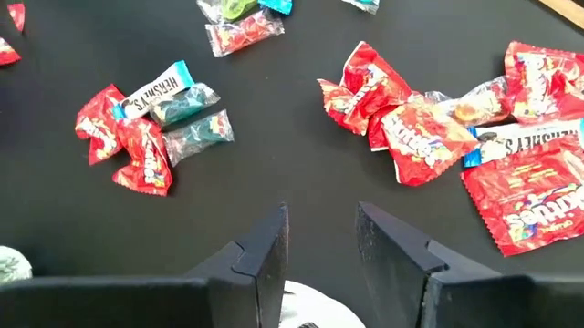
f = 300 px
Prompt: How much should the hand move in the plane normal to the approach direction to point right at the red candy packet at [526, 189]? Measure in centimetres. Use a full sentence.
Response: Aligning the claw with the red candy packet at [526, 189] in the gripper's frame takes 16.7 cm to the right and 4.3 cm down.

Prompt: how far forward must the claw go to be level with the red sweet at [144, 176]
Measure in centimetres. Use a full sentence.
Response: The axial distance from the jaws to the red sweet at [144, 176] is 18.1 cm.

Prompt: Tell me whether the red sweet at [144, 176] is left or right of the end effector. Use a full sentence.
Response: The lateral correction needed for the red sweet at [144, 176] is to the left.

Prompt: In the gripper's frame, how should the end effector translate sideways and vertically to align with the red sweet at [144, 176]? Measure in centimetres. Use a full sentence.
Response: The in-plane displacement from the gripper axis to the red sweet at [144, 176] amounts to 16.8 cm to the left and 6.2 cm down.

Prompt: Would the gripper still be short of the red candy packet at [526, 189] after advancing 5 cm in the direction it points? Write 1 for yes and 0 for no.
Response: 1

